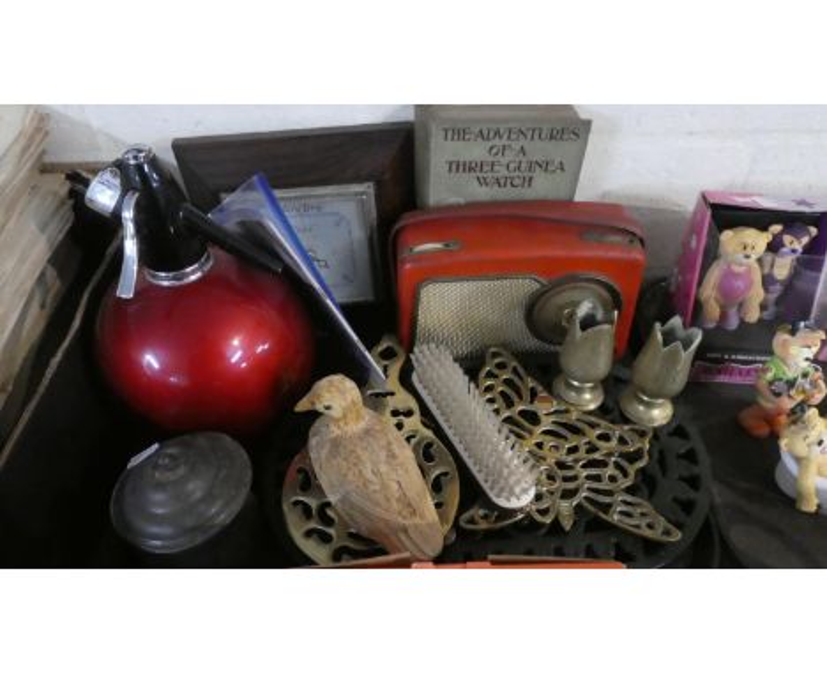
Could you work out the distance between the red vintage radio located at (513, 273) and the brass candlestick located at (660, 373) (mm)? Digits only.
156
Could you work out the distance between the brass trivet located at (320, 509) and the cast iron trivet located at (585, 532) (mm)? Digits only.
226
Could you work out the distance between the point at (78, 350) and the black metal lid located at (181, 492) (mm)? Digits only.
186
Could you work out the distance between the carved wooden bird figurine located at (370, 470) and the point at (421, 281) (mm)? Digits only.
193
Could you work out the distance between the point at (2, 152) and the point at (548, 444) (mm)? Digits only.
537
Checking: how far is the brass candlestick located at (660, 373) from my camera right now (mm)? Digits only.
915
